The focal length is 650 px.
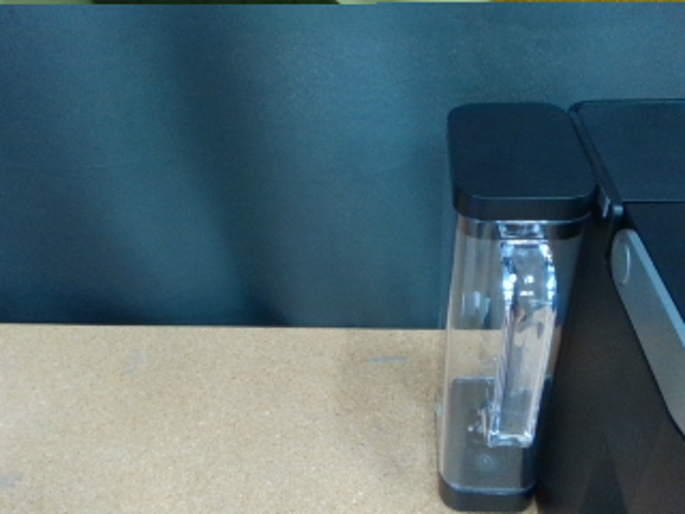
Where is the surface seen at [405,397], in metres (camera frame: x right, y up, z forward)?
(0.051, -0.136, 0.634)

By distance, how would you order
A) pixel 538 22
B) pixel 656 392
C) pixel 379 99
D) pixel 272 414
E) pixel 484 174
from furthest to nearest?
pixel 272 414, pixel 379 99, pixel 538 22, pixel 484 174, pixel 656 392

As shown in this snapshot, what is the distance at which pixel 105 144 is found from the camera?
616 mm

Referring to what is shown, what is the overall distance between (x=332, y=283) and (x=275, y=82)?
22.5 centimetres

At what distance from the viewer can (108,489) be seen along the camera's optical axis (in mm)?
568

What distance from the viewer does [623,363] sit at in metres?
0.328

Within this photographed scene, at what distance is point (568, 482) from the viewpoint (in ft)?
1.434

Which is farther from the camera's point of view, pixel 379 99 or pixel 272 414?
pixel 272 414

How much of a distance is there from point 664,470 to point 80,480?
19.05 inches

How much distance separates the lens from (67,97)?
590 mm

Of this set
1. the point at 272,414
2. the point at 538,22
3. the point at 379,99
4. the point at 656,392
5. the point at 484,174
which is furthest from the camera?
the point at 272,414

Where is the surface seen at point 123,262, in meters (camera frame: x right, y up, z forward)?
(-0.245, -0.006, 0.703)

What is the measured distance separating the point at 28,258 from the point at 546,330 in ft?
1.881

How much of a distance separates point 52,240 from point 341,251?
0.994ft

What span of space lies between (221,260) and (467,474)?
0.332 metres

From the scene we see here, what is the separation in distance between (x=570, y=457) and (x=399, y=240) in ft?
0.937

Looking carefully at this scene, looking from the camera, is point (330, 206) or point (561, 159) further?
point (330, 206)

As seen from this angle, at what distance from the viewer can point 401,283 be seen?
68.8 cm

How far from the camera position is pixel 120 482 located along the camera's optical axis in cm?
57.2

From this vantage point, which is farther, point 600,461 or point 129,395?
point 129,395

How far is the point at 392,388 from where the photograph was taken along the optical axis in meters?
0.642

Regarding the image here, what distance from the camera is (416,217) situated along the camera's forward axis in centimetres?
63.8

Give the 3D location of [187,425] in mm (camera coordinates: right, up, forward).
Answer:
(-156, -158, 619)
